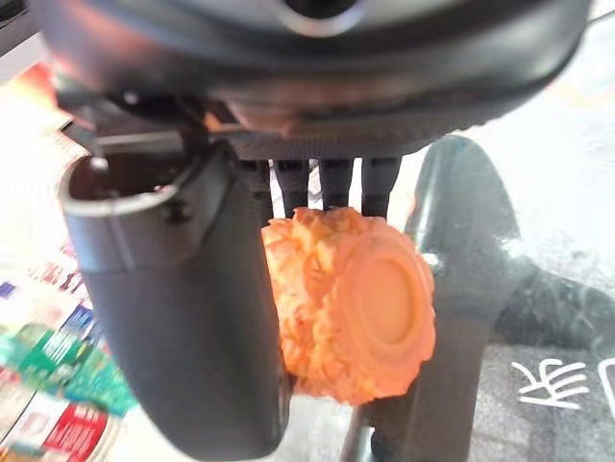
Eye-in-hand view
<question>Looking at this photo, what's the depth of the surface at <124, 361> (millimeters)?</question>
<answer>56 mm</answer>
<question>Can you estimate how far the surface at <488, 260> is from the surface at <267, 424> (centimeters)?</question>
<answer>16.6 cm</answer>
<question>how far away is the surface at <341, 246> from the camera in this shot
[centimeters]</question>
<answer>10.1 cm</answer>
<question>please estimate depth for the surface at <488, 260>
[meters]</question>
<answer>0.180 m</answer>
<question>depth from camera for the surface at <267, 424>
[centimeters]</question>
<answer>7.5 cm</answer>
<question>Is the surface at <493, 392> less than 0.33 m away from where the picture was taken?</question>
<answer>yep</answer>
